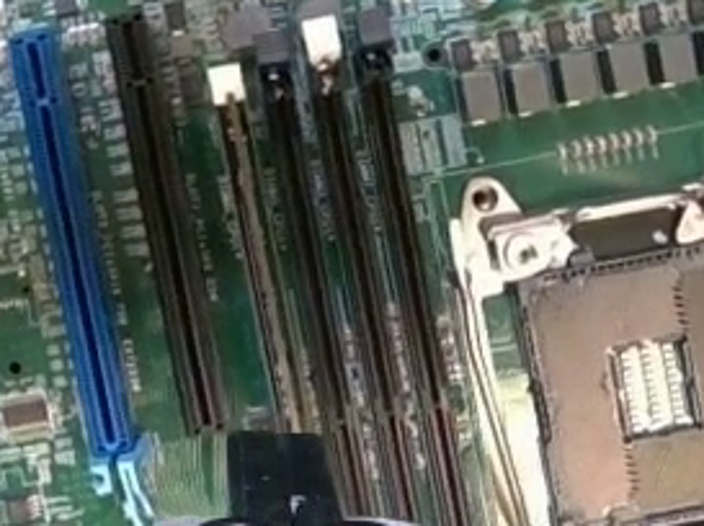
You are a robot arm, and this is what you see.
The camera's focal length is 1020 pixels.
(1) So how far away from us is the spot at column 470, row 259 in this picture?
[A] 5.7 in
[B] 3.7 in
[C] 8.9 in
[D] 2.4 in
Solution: [C] 8.9 in
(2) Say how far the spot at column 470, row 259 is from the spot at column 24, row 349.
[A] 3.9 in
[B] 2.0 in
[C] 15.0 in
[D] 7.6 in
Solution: [A] 3.9 in
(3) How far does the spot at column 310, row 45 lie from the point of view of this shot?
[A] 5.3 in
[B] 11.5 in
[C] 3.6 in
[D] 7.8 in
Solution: [D] 7.8 in
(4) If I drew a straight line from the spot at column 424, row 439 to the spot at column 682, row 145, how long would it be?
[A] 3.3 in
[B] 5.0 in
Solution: [A] 3.3 in
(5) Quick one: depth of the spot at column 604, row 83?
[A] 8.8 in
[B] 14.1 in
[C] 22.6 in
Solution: [A] 8.8 in
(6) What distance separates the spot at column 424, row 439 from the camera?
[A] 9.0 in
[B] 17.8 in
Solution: [A] 9.0 in
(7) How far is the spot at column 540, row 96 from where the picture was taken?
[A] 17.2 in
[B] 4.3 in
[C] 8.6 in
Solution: [C] 8.6 in
